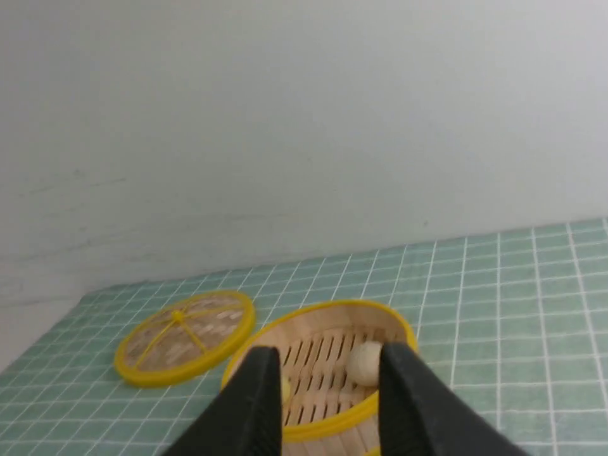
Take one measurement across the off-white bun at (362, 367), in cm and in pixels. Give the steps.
True size ≈ 5.0 cm
Edges: (361, 386), (365, 341)
Size in pixels = √((365 - 361)² + (386 - 341)²) = 45 px
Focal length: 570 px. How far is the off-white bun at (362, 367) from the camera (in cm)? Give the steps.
Distance from the camera = focal length · true size / size in pixels = 570 · 5.0 / 45 = 63.3 cm
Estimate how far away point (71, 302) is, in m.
1.223
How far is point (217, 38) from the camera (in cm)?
83.4
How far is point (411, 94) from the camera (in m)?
0.810
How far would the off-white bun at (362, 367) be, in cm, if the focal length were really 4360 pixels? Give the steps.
Distance from the camera = focal length · true size / size in pixels = 4360 · 5.0 / 45 = 484.4 cm
